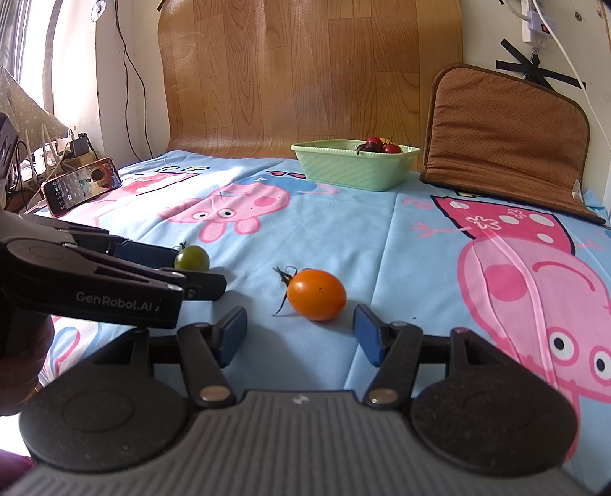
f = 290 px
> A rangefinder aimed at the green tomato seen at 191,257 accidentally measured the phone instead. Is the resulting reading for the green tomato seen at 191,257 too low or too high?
too high
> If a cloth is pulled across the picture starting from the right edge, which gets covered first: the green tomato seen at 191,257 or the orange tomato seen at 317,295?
the orange tomato
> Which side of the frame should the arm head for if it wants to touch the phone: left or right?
left
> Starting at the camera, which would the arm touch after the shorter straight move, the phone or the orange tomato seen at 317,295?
the orange tomato
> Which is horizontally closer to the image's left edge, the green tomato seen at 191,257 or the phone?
the phone
